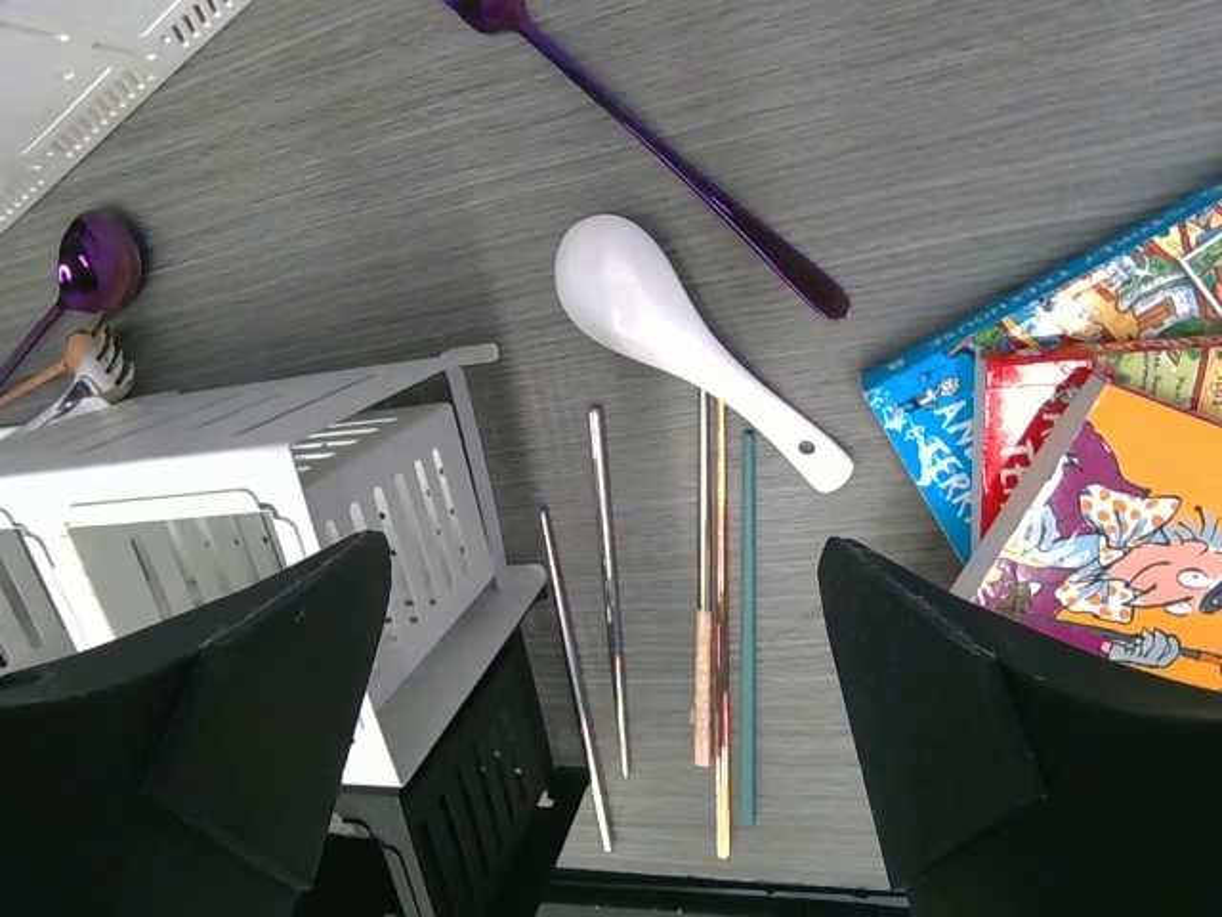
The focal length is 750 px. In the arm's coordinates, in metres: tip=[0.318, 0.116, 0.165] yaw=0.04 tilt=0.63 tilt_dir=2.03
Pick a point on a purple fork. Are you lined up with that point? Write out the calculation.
Purple fork: at (804, 285)
Where the gripper would land if lowered vertically: (715, 396)
Offset right in the picture ≈ 0.030 m
Offset up in the picture ≈ 0.041 m
Picture right, in the arm's axes = (cos(yaw), sin(yaw)) = (cos(0.04), sin(0.04)) = (0.999, 0.040)
Picture up, in the arm's axes = (-sin(yaw), cos(yaw)) = (-0.040, 0.999)
Move = offset right * picture right + offset up * picture up = 0.030 * (0.999, 0.040) + 0.041 * (-0.040, 0.999) = (0.028, 0.042) m
Target = tip + move = (0.318, 0.116) + (0.028, 0.042) = (0.346, 0.158) m
Length of the move = sqrt(0.028^2 + 0.042^2) = 0.050 m
Lined up (within 0.02 m)? 0.050 >= 0.02, so no
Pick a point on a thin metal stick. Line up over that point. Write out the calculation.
Thin metal stick: at (545, 516)
Where the gripper would land if lowered vertically: (715, 396)
Offset right in the picture ≈ -0.071 m
Offset up in the picture ≈ -0.059 m
Picture right, in the arm's axes = (cos(yaw), sin(yaw)) = (cos(0.04), sin(0.04)) = (0.999, 0.040)
Picture up, in the arm's axes = (-sin(yaw), cos(yaw)) = (-0.040, 0.999)
Move = offset right * picture right + offset up * picture up = -0.071 * (0.999, 0.040) + (-0.059) * (-0.040, 0.999) = (-0.069, -0.062) m
Target = tip + move = (0.318, 0.116) + (-0.069, -0.062) = (0.249, 0.054) m
Length of the move = sqrt((-0.069)^2 + (-0.062)^2) = 0.093 m
Already lined up (within 0.02 m)? 0.093 >= 0.02, so no
